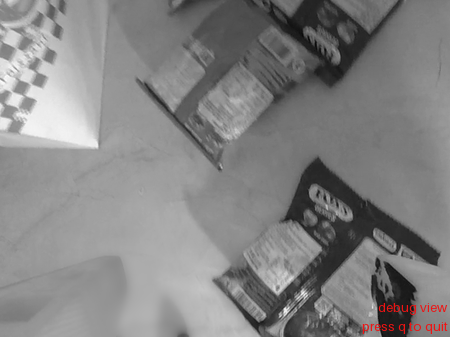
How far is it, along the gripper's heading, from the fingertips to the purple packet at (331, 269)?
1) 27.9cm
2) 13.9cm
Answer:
2)
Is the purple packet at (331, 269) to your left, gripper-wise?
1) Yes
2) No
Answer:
2)
